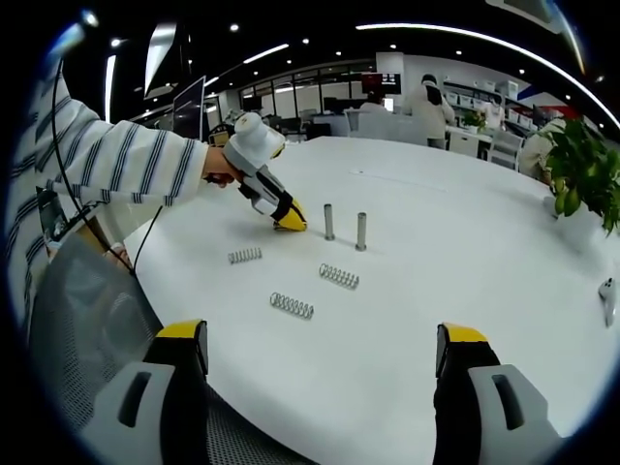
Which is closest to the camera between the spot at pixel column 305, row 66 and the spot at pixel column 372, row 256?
the spot at pixel column 372, row 256
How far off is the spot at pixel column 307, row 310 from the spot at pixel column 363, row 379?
10 cm
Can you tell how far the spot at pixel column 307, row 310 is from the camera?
22 cm
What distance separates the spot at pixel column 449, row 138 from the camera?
215 cm
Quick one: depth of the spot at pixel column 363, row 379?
15 cm
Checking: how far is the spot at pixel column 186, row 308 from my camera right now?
23 cm
